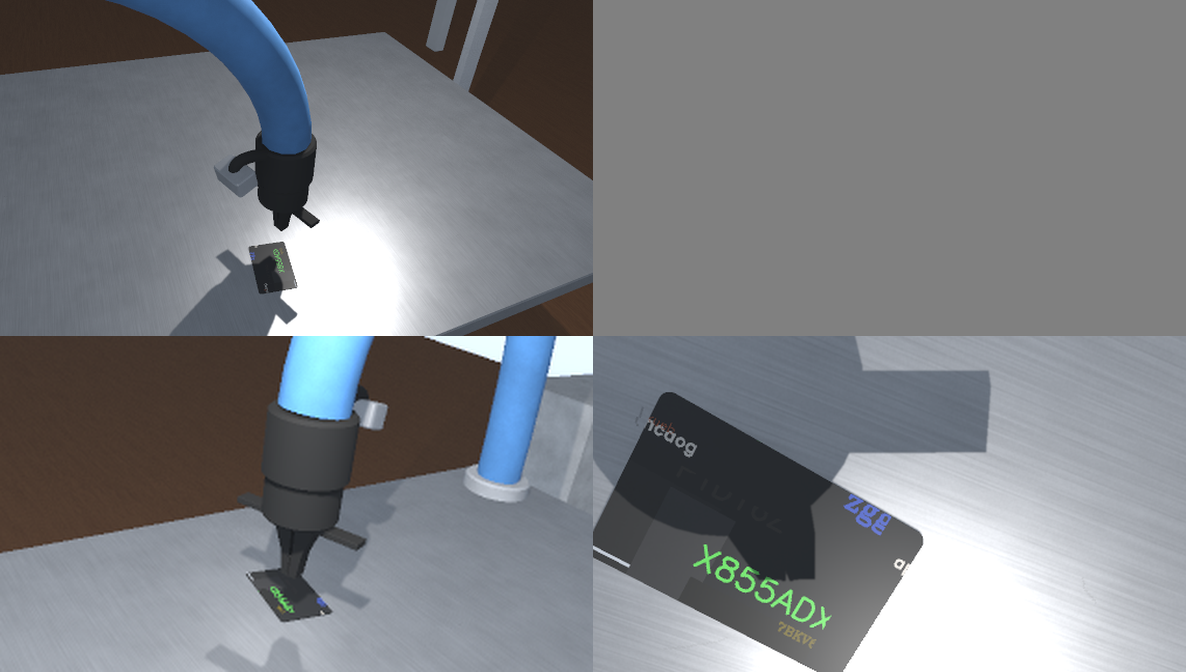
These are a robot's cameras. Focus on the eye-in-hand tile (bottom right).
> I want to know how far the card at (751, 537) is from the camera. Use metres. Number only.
0.166
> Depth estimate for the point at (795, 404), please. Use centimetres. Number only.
16.1
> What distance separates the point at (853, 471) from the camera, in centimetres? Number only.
16.7
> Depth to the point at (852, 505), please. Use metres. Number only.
0.168
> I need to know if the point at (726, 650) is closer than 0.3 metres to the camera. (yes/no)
yes
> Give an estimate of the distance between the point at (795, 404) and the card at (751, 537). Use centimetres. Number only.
4.0
